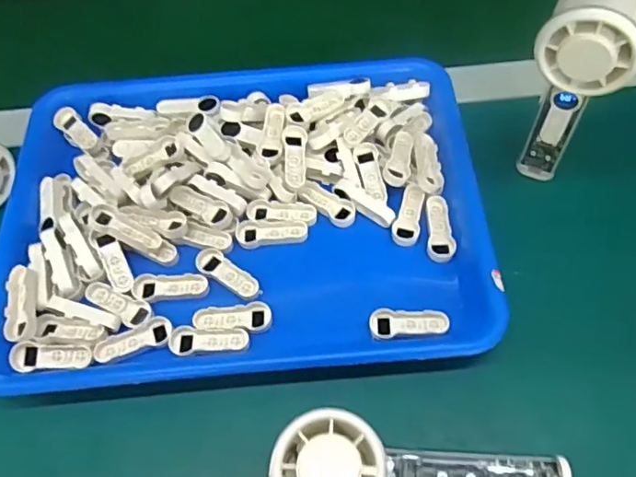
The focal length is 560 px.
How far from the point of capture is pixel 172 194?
0.419m

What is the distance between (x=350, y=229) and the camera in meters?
0.410

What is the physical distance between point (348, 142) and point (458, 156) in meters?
0.084

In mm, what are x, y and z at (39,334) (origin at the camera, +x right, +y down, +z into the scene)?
(-184, 64, 378)

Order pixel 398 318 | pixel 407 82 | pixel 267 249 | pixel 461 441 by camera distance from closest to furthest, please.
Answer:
pixel 461 441 < pixel 398 318 < pixel 267 249 < pixel 407 82

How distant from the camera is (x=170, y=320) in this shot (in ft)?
1.239

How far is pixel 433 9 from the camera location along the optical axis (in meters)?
0.792

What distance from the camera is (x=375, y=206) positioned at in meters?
0.403

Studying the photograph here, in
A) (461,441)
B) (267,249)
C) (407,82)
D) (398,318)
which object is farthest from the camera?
(407,82)

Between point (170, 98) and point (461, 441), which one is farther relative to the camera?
point (170, 98)

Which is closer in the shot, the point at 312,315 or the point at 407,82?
the point at 312,315

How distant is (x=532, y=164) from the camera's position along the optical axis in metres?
0.419

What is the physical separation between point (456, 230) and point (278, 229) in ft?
0.420

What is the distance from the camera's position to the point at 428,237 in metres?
0.396

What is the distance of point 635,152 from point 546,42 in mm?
181

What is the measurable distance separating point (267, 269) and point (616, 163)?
290mm

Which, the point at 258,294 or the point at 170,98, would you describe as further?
the point at 170,98

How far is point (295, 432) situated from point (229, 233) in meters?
0.166

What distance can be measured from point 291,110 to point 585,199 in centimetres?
24.2

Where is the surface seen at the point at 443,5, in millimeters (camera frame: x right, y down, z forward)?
(178, -332, 788)

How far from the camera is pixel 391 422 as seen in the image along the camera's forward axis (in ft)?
1.128

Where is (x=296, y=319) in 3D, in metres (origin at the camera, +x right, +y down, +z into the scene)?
(-0.014, 0.054, 0.379)

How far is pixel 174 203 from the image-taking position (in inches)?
16.38
